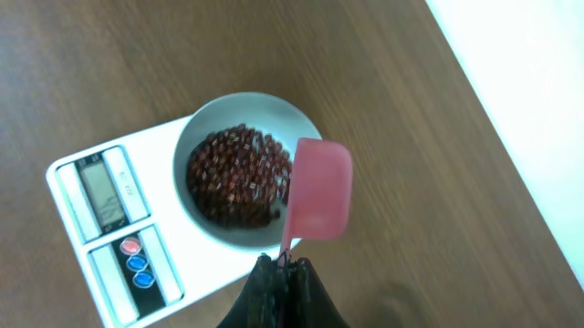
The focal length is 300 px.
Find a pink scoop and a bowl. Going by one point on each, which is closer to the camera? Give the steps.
Pink scoop: at (321, 180), depth: about 11.3 cm
Bowl: at (268, 114), depth: about 25.4 cm
Comparison: 11.3 < 25.4
Closer: pink scoop
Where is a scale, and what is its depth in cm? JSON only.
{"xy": [159, 258], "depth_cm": 24.6}
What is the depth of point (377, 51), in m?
0.392
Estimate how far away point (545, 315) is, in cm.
39.2
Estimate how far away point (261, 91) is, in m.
0.328
